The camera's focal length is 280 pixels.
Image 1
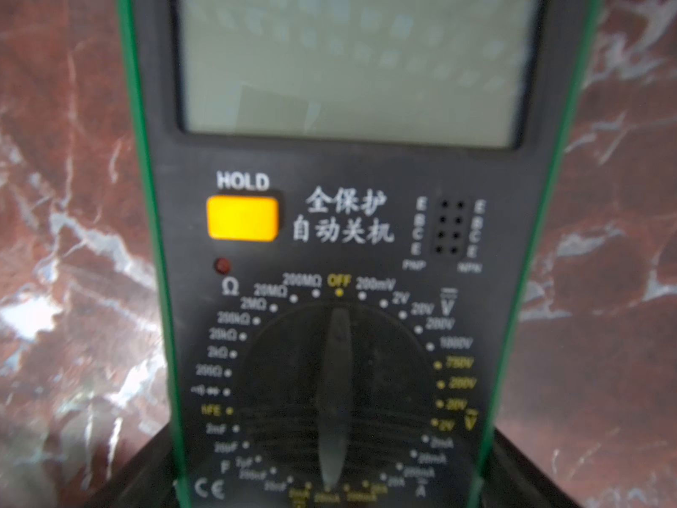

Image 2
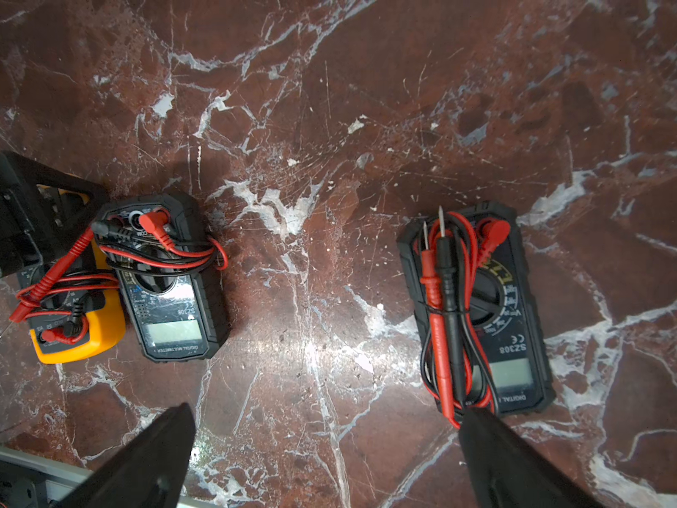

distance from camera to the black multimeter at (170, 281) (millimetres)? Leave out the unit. 201
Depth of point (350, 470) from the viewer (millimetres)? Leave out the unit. 231
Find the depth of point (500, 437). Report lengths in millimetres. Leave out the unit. 80
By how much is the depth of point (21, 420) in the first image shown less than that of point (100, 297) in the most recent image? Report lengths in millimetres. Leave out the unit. 122
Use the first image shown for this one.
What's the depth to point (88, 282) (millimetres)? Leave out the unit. 87
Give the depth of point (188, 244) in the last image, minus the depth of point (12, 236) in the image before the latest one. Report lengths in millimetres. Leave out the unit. 106
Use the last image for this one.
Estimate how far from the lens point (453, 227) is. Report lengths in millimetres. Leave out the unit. 146
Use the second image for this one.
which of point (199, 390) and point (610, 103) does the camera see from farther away point (199, 390)
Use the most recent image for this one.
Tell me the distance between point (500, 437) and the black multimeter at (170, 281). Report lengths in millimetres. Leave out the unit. 208
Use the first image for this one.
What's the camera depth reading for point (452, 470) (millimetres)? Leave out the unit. 69
